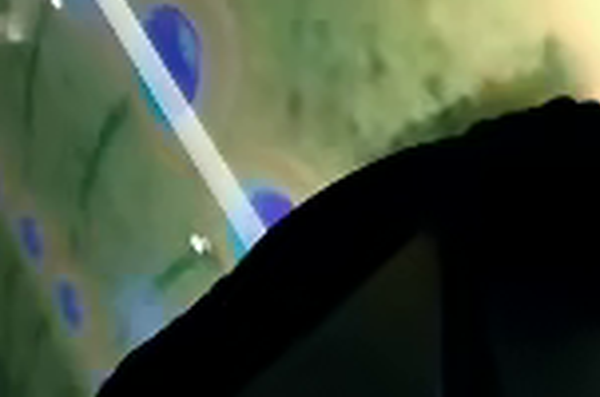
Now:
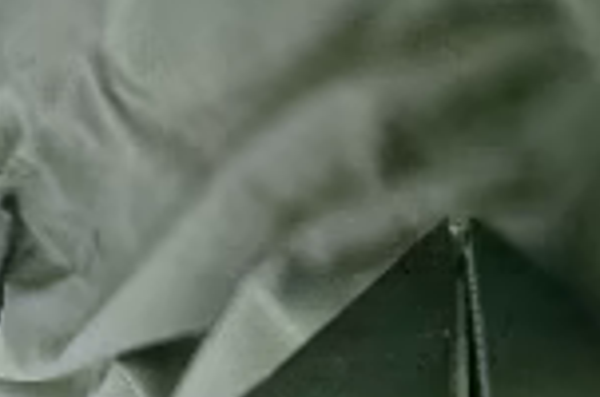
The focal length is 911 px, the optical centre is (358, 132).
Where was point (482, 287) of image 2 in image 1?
on the gripper
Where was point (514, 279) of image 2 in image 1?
on the gripper
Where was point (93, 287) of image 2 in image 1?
out of view
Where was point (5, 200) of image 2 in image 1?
out of view
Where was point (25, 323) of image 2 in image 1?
out of view
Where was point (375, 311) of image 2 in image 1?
on the gripper
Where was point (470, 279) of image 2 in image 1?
on the gripper
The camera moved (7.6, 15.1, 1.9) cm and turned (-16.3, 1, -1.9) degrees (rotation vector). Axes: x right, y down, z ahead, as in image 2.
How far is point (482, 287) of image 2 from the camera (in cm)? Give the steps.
Match in image 1: it moves with the camera, so can't triangulate
Depth ≈ 13.6 cm
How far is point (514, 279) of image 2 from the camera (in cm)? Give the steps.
Match in image 1: it moves with the camera, so can't triangulate
Depth ≈ 13.6 cm
